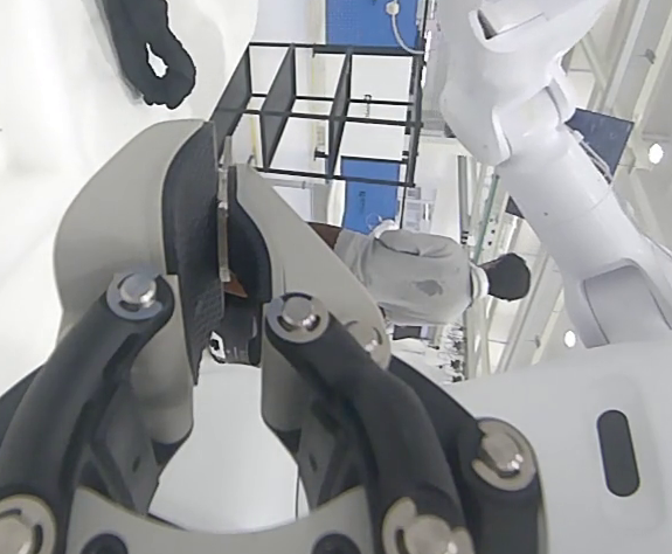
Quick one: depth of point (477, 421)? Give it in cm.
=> Estimated at 8.7 centimetres.
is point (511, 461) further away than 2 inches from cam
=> Yes.
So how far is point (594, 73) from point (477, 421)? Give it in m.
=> Straight line: 6.228 metres.
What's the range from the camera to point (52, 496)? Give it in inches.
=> It's roughly 2.5 inches from the lens.
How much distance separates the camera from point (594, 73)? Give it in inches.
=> Around 216.4 inches.
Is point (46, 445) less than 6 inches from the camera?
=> Yes.
